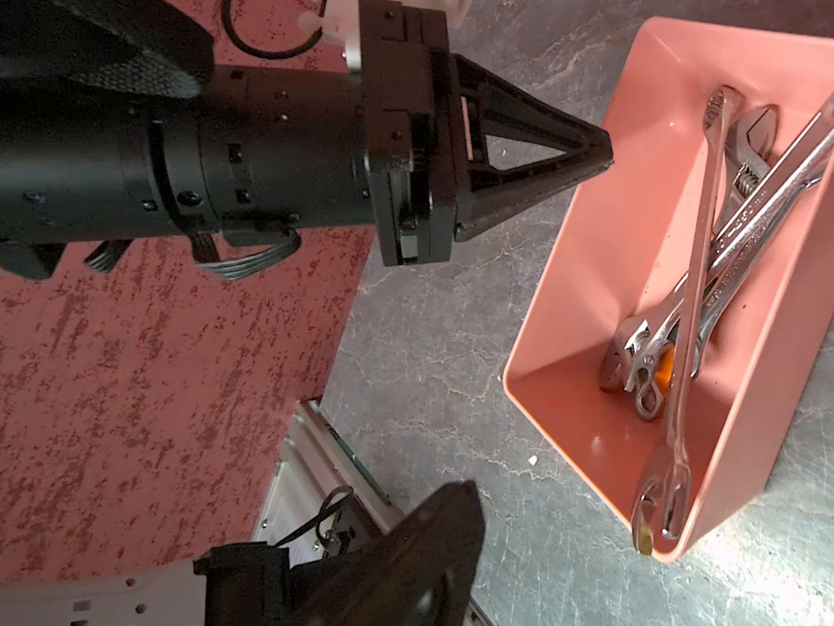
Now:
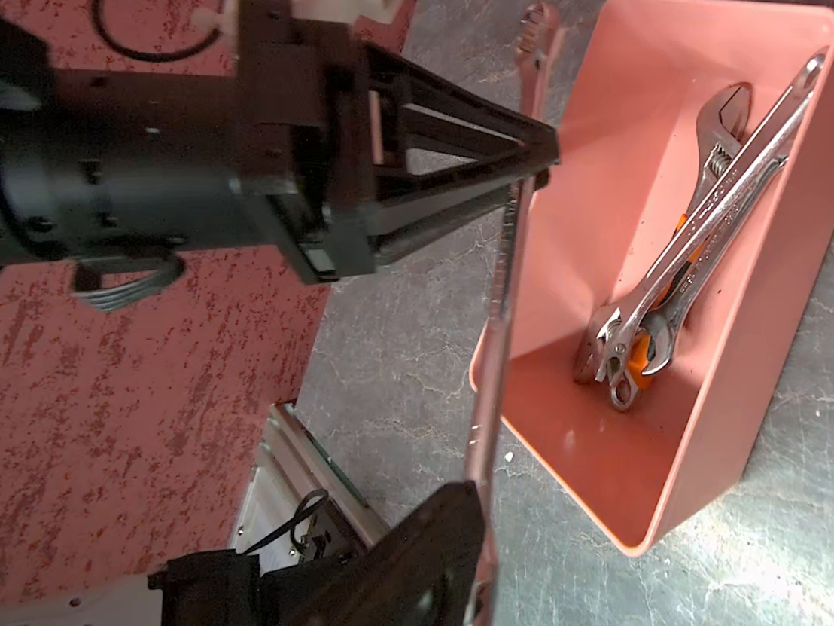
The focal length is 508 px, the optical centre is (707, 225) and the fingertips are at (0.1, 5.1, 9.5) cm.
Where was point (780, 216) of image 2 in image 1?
[812, 237]
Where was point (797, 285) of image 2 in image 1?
[822, 303]
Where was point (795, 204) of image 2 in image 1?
[825, 226]
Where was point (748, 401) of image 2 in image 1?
[774, 414]
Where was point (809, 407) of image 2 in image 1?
[831, 422]
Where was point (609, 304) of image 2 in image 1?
[635, 315]
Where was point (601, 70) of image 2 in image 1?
[634, 88]
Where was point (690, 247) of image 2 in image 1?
[720, 263]
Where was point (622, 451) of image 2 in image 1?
[646, 459]
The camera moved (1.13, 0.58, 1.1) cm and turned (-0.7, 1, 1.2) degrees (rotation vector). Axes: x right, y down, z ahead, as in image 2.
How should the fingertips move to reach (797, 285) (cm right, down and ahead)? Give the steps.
Same point in image 1: (822, 303)
Lens distortion: small
Without the rotation = (822, 303) rotated by (0.7, -1, -1.2) degrees = (814, 294)
Parallax in x = 814 - 797 = 17 px
Pixels from centre = 814 - 707 = 107 px
Depth = (focal length × move right - pixels from centre × move ahead) / parallax = (508 × 1.13 - 107 × 1.1) / 17 = (574.04 - 117.7) / 17 = 456.34 / 17 = 26.8 cm
Right of the camera ≈ 4.8 cm
Down from the camera ≈ 3.0 cm
Offset = (right, down, depth) - fingertips = (4.8, 3.0, 26.8) - (0.1, 5.1, 9.5) = (4.7, -2.1, 17.3) cm
Would closing now pinch that exact spot? no
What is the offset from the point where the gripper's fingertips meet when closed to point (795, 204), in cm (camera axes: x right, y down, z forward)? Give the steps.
Same point in image 1: (825, 226)
Lens distortion: small
Without the rotation = (825, 226) rotated by (0.7, -1, -1.2) degrees = (816, 217)
Parallax in x = 816 - 795 = 21 px
Pixels from centre = 816 - 707 = 109 px
Depth = (focal length × move right - pixels from centre × move ahead) / parallax = (508 × 1.13 - 109 × 1.1) / 21 = (574.04 - 119.9) / 21 = 454.14 / 21 = 21.6 cm
Right of the camera = (x - centre x) × depth / focal length = (795 - 707) × 21.6 / 508 = 3.7 cm
Down from the camera = (y - centre y) × depth / focal length = (204 - 225) × 21.6 / 508 = -0.9 cm
Offset = (right, down, depth) - fingertips = (3.7, -0.9, 21.6) - (0.1, 5.1, 9.5) = (3.6, -6.0, 12.1) cm
Would closing now pinch that exact spot? no
